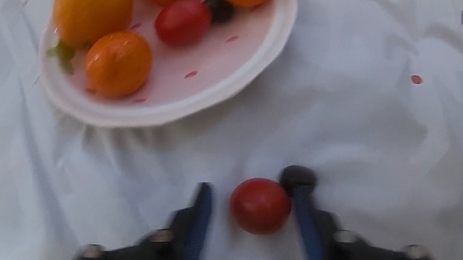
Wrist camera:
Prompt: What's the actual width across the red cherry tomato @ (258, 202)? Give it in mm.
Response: around 31 mm

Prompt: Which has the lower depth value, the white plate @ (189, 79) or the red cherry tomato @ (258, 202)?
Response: the red cherry tomato

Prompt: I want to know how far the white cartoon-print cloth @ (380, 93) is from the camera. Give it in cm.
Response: around 15.6 cm

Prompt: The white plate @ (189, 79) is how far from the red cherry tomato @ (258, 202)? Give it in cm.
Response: around 8.7 cm

